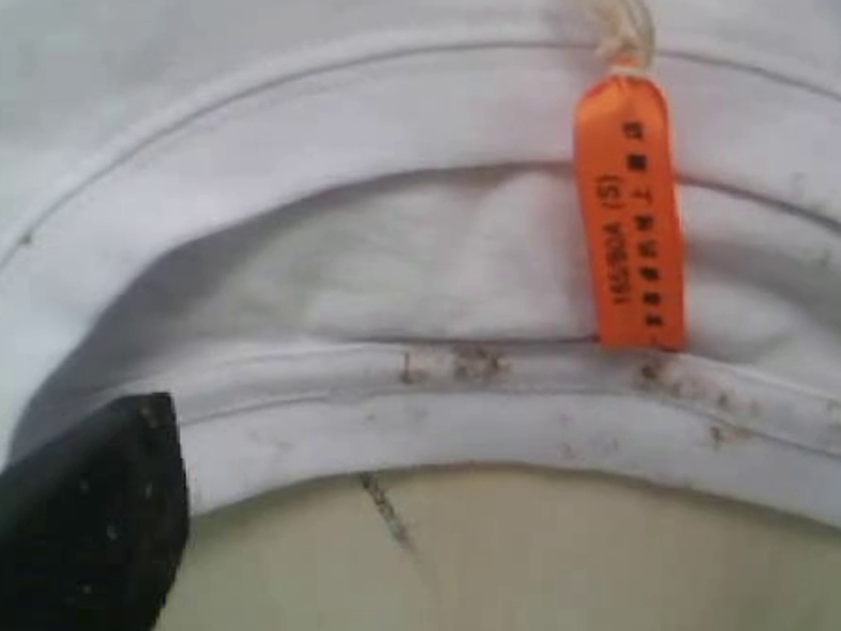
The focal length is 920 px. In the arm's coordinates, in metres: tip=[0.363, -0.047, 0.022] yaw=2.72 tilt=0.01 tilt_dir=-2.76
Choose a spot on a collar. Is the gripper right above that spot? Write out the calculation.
Collar: pixel (490, 380)
Where the gripper would land: (532, 329)
Gap right in the image ≈ -0.008 m
Gap up in the image ≈ -0.010 m
Image right, in the arm's axes = (cos(yaw), sin(yaw)) = (cos(2.72), sin(2.72)) = (-0.912, 0.409)
Image up, in the arm's axes = (-sin(yaw), cos(yaw)) = (-0.409, -0.912)
Move = gap right × image right + gap up × image up = -0.008 × (-0.912, 0.409) + (-0.010) × (-0.409, -0.912) = (0.011, 0.006) m
Goal = tip + move = (0.363, -0.047) + (0.011, 0.006) = (0.374, -0.041) m
Length of the move = √(0.011² + 0.006²) = 0.013 m
Lined up (within 0.02 m)? 0.013 < 0.02, so yes
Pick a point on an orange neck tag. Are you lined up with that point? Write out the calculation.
Orange neck tag: pixel (627, 213)
Where the gripper would land: (532, 329)
Gap right in the image ≈ 0.014 m
Gap up in the image ≈ 0.024 m
Image right, in the arm's axes = (cos(yaw), sin(yaw)) = (cos(2.72), sin(2.72)) = (-0.912, 0.409)
Image up, in the arm's axes = (-sin(yaw), cos(yaw)) = (-0.409, -0.912)
Move = gap right × image right + gap up × image up = 0.014 × (-0.912, 0.409) + 0.024 × (-0.409, -0.912) = (-0.023, -0.016) m
Goal = tip + move = (0.363, -0.047) + (-0.023, -0.016) = (0.340, -0.063) m
Length of the move = √((-0.023)² + (-0.016)²) = 0.028 m
Lined up (within 0.02 m)? 0.028 ≥ 0.02, so no
